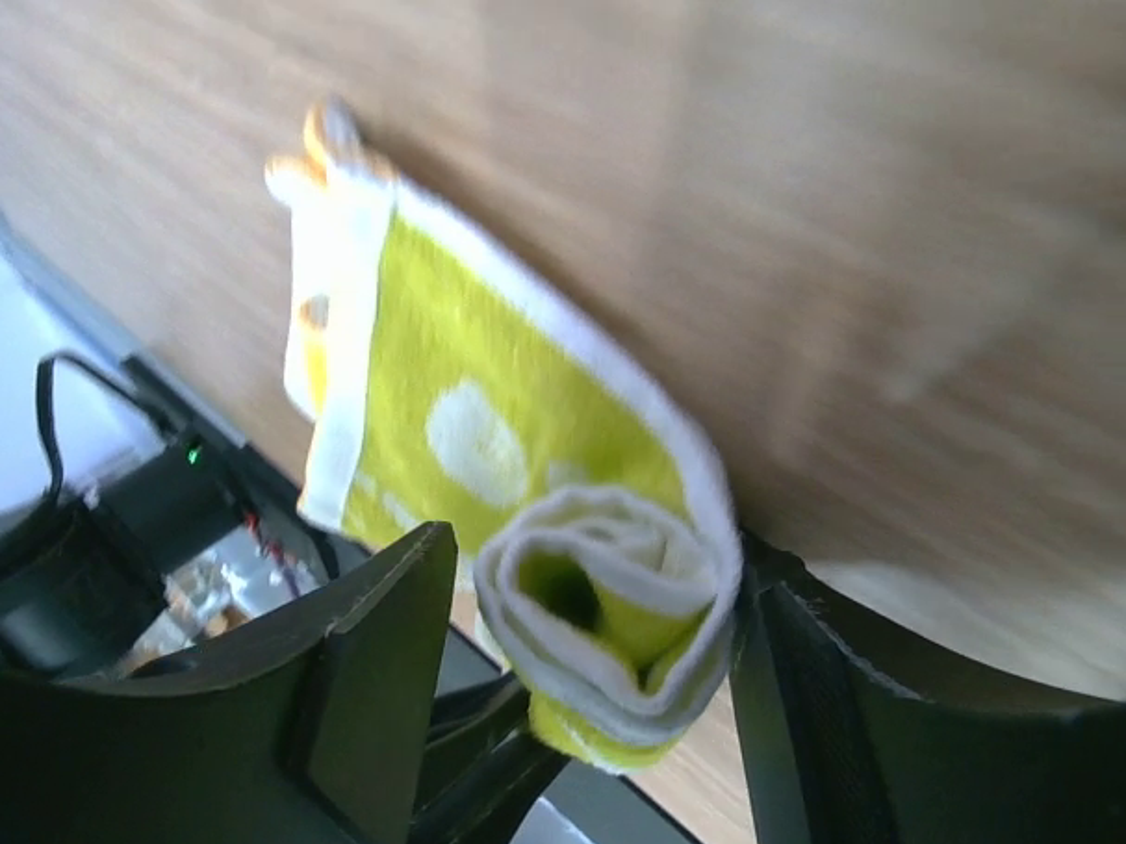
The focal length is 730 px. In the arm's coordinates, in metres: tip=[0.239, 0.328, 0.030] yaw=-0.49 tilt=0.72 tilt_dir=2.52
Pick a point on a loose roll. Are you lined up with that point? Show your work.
Loose roll: at (613, 613)
Spot straight below the gripper: (582, 532)
Error right in the image ~ 0.017 m
Error up in the image ~ 0.001 m
Image right, in the arm's axes = (cos(yaw), sin(yaw)) = (cos(-0.49), sin(-0.49)) = (0.882, -0.471)
Image up, in the arm's axes = (-sin(yaw), cos(yaw)) = (0.471, 0.882)
Move = error right * image right + error up * image up = 0.017 * (0.882, -0.471) + 0.001 * (0.471, 0.882) = (0.015, -0.007) m
Goal = tip + move = (0.239, 0.328) + (0.015, -0.007) = (0.254, 0.321) m
Distance to move = sqrt(0.015**2 + (-0.007)**2) = 0.017 m
Lined up (within 0.02 m)? 0.017 < 0.02, so yes
